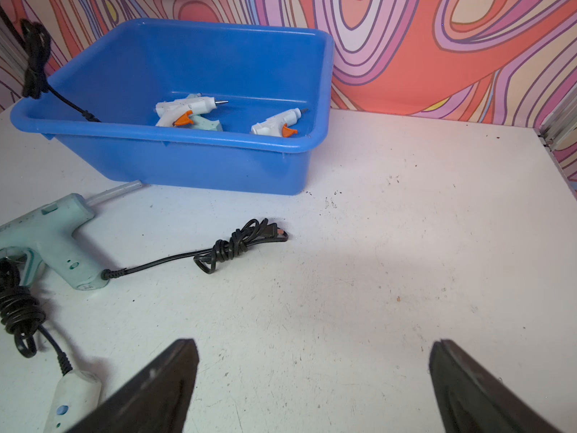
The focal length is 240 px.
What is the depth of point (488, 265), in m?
0.35
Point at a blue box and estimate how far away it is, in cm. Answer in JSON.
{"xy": [155, 60], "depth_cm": 50.2}
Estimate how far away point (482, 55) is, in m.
0.46
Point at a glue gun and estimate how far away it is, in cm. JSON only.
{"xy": [35, 236], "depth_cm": 31.5}
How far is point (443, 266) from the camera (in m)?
0.34
